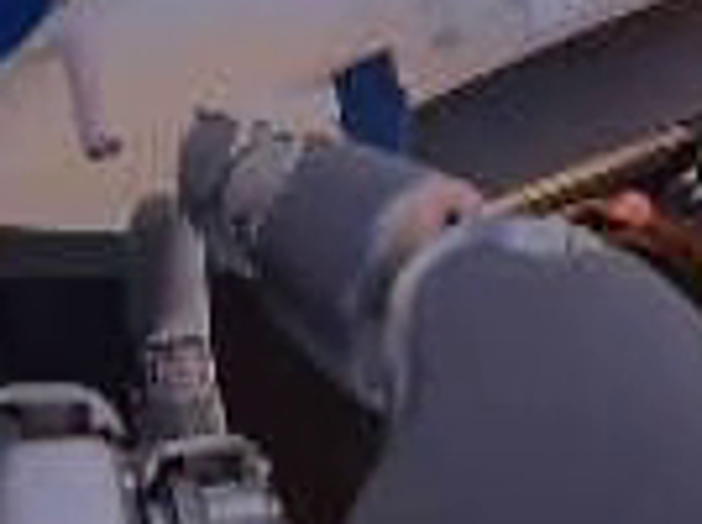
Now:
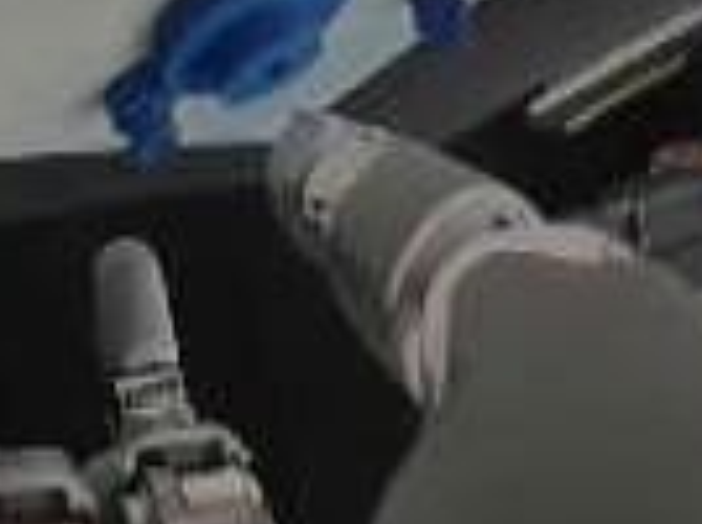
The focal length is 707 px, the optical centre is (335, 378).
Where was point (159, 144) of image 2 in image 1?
out of view
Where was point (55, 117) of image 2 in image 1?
out of view
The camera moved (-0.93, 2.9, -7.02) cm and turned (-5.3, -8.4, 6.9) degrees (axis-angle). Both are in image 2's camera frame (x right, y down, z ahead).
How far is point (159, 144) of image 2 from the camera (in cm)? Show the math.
Same point in image 1: out of view, so can't triangulate
Depth by eye ≈ 21.1 cm
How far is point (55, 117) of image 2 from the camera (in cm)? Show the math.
Same point in image 1: out of view, so can't triangulate
Depth by eye ≈ 20.5 cm
